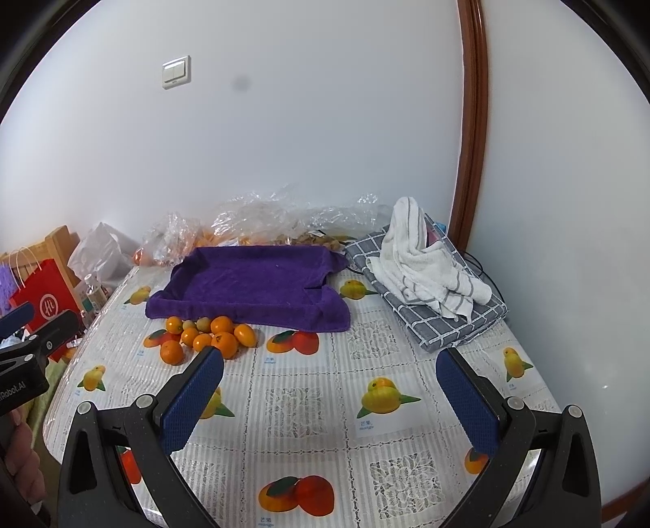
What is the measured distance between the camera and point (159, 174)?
1.839 ft

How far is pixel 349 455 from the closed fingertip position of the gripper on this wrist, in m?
0.20

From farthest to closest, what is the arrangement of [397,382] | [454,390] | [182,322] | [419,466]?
1. [182,322]
2. [397,382]
3. [419,466]
4. [454,390]

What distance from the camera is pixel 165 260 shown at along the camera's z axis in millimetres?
545

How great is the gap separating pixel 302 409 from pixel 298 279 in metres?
0.28

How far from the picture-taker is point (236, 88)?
0.46 meters

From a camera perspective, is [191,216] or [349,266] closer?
[349,266]

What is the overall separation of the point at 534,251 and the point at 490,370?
29.0cm

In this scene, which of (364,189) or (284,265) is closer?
(284,265)

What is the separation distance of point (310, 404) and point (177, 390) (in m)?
0.26

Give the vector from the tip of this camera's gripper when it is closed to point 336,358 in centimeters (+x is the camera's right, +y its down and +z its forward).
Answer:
(0.9, 8.6, 23.3)

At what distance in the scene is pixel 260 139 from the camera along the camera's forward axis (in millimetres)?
550

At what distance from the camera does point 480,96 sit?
0.44 metres

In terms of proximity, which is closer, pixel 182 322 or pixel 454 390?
pixel 454 390

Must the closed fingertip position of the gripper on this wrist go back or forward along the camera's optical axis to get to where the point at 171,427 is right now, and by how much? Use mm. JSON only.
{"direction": "back", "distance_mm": 70}

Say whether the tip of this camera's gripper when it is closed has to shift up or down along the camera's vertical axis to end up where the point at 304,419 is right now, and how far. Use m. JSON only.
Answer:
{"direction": "down", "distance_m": 0.141}

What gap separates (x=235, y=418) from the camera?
0.887 feet

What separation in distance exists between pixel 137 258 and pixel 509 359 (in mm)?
899

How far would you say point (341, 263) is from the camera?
0.56 metres

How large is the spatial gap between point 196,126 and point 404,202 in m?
0.56

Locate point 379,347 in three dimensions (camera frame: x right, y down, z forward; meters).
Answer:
(0.079, 0.110, 0.378)

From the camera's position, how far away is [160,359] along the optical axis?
0.33m

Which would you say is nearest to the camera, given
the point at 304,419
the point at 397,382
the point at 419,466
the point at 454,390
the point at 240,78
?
the point at 454,390

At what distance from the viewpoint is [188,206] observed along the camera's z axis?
628 mm

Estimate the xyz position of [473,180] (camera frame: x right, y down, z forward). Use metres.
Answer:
(0.402, -0.268, 0.581)

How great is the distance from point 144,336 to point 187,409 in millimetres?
427

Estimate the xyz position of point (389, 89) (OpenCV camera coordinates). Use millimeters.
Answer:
(152, -474, 490)
